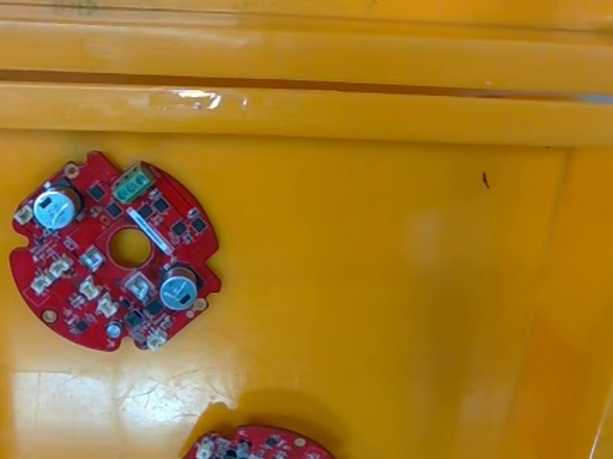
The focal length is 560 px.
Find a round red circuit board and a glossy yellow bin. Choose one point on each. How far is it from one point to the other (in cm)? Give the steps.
Round red circuit board: at (75, 279), depth ≈ 25.2 cm
Glossy yellow bin: at (403, 235), depth ≈ 26.3 cm
Offset across the image ≈ 15.3 cm
Depth offset = 26.3 − 25.2 = 1.1 cm
Total distance = √(offset across the image² + depth offset²) = √(15.3² + 1.1²) = 15.3 cm
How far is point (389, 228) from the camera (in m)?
0.262
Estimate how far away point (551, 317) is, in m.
0.267
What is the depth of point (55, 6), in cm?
22.3
